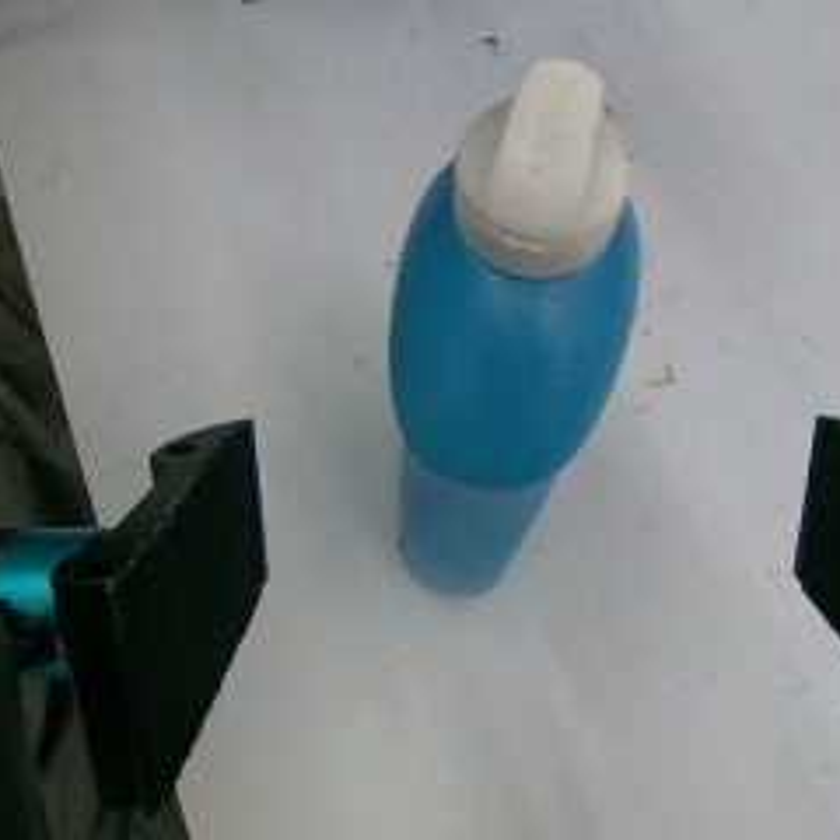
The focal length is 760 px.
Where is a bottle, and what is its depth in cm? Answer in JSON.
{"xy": [519, 260], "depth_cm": 13.8}
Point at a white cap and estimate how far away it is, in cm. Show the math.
Pixel: (540, 155)
Edges: (542, 61), (542, 278)
Size in pixels = 278 - 61 = 217 px
Real size: about 3.7 cm
Distance from the camera = focal length * real size / size in pixels = 760 * 3.7 / 217 = 13.0 cm
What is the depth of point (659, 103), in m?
0.398
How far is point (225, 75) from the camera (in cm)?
39.1
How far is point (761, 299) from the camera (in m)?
0.355
